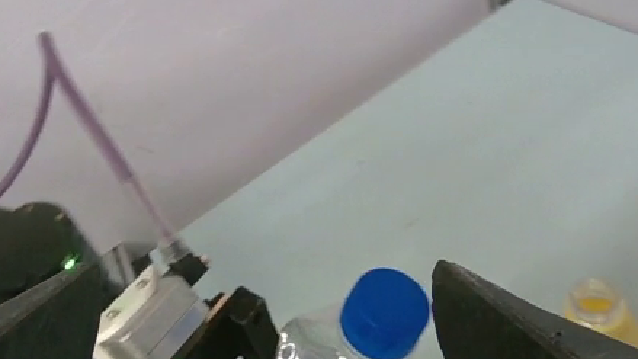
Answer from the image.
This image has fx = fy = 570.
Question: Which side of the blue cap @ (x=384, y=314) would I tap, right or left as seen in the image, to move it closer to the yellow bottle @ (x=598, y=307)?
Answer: Left.

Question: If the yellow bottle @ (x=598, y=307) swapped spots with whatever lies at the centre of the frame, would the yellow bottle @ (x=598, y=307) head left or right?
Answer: Left.

